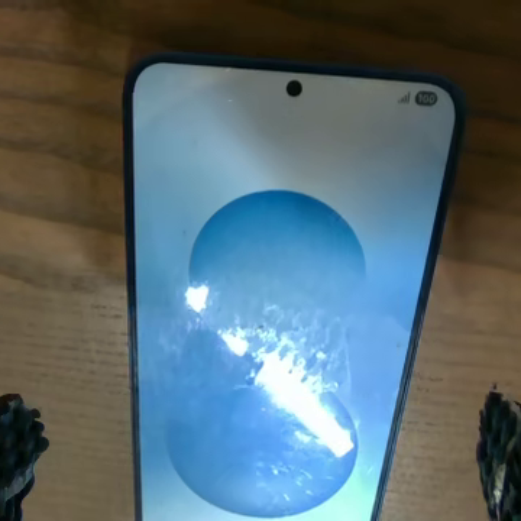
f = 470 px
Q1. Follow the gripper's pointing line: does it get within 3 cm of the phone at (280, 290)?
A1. yes

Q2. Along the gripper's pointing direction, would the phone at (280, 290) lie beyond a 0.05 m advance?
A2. no

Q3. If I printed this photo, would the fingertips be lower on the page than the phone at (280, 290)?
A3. yes

